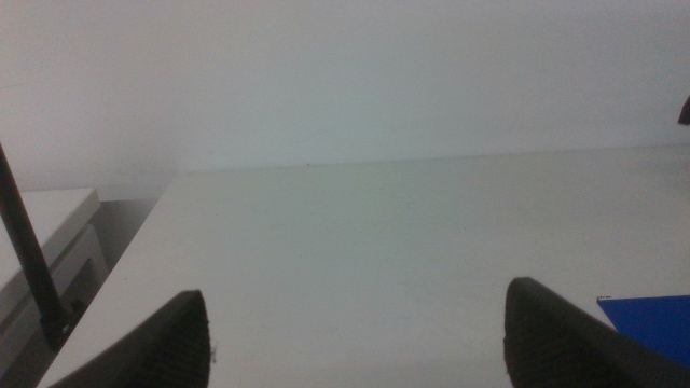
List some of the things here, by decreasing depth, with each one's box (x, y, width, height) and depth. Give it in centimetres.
white cabinet: [0, 190, 109, 186], 55.4 cm
black metal pole: [0, 144, 71, 206], 44.4 cm
blue flat board: [597, 295, 93, 73], 34.4 cm

